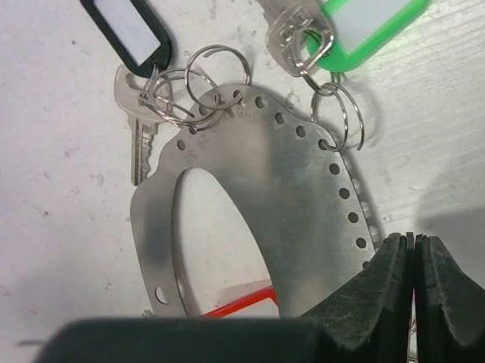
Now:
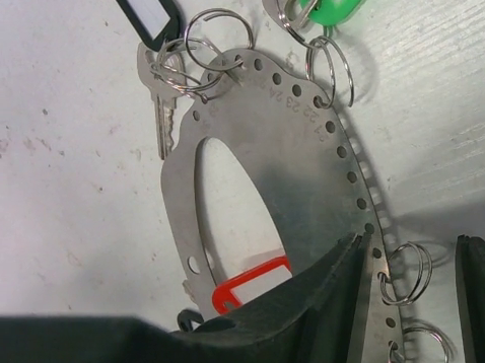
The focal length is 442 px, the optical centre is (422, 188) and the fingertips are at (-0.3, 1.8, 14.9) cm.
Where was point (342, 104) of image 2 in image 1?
[346, 147]
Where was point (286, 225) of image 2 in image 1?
[276, 259]
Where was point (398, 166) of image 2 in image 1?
[396, 207]
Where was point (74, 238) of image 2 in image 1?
[3, 264]
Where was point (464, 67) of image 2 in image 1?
[467, 122]
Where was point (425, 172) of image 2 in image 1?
[423, 213]
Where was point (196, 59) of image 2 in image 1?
[191, 91]
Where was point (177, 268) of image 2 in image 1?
[138, 298]
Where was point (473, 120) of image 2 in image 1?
[472, 169]
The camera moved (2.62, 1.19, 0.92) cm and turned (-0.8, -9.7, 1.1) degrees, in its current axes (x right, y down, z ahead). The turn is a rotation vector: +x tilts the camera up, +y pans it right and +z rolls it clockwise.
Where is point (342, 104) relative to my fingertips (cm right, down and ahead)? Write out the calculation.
Match in image 1: (346, 147)
Lens distortion: small
Without the rotation = (346, 147) rotated by (0.8, 9.7, -1.1) degrees = (421, 142)
Parallax in x = 421 - 342 = 79 px
Pixels from centre = 421 - 422 = -1 px
Depth = (focal length * move right - pixels from centre * move ahead) / parallax = (442 * 2.62 - (-1) * 0.92) / 79 = (1158.04 - (-0.92)) / 79 = 1158.96 / 79 = 14.7 cm
Right of the camera = (x - centre x) * depth / focal length = (342 - 422) * 14.7 / 442 = -2.7 cm
Down from the camera = (y - centre y) * depth / focal length = (104 - 188) * 14.7 / 442 = -2.8 cm
From the fingertips = (right, down, depth) - fingertips = (-2.7, -2.8, 14.7) - (-0.3, 1.8, 14.9) = (-2.4, -4.6, -0.2) cm
Between the fingers? no
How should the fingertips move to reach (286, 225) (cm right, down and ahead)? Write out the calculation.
Match in image 1: (276, 259)
Lens distortion: small
Without the rotation = (276, 259) rotated by (0.8, 9.7, -1.1) degrees = (357, 252)
Parallax in x = 357 - 286 = 71 px
Pixels from centre = 357 - 422 = -65 px
Depth = (focal length * move right - pixels from centre * move ahead) / parallax = (442 * 2.62 - (-65) * 0.92) / 71 = (1158.04 - (-59.8)) / 71 = 1217.84 / 71 = 17.2 cm
Right of the camera = (x - centre x) * depth / focal length = (286 - 422) * 17.2 / 442 = -5.3 cm
Down from the camera = (y - centre y) * depth / focal length = (225 - 188) * 17.2 / 442 = 1.4 cm
From the fingertips = (right, down, depth) - fingertips = (-5.3, 1.4, 17.2) - (-0.3, 1.8, 14.9) = (-5.0, -0.4, 2.3) cm
Between the fingers? no
